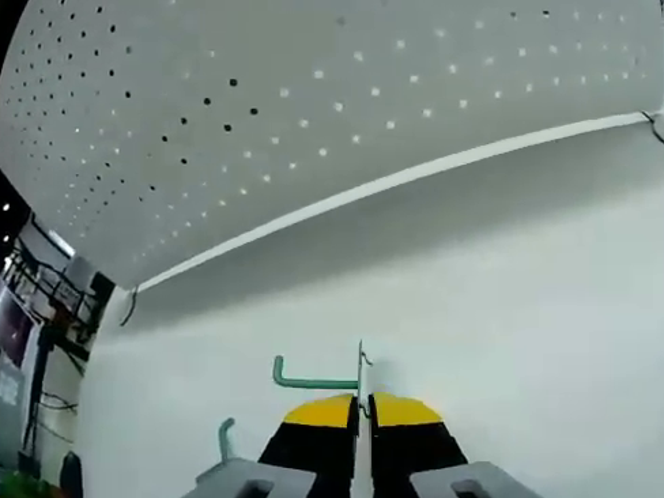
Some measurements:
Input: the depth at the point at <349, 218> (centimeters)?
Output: 21.7
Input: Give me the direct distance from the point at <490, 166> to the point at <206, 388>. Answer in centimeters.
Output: 26.6
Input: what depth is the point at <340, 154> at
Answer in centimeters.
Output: 19.9
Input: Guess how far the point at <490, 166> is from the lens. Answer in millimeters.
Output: 178
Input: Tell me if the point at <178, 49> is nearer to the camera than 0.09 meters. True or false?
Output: False.
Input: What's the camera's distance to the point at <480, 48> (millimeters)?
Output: 127
